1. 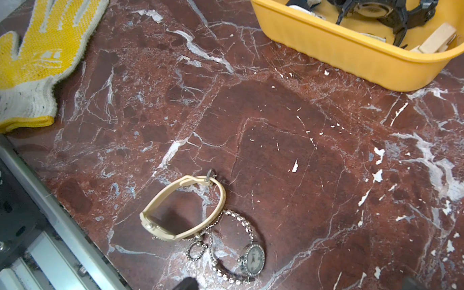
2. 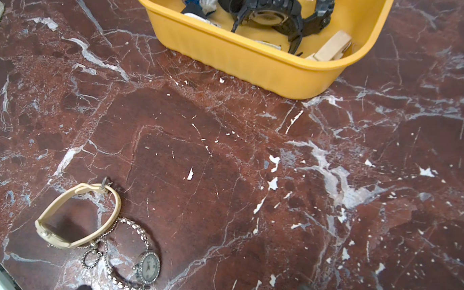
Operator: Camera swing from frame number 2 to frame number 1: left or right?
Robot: Left
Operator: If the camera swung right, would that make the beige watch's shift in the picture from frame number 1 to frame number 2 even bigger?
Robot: Yes
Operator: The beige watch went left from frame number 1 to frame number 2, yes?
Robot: Yes
